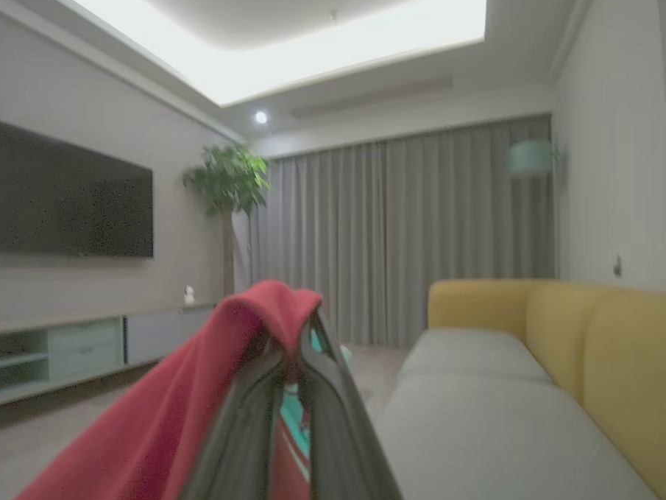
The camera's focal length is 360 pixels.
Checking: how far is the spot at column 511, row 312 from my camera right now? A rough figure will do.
8 feet.

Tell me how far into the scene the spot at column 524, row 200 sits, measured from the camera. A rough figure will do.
11 feet.

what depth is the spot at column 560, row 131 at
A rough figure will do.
10 feet.

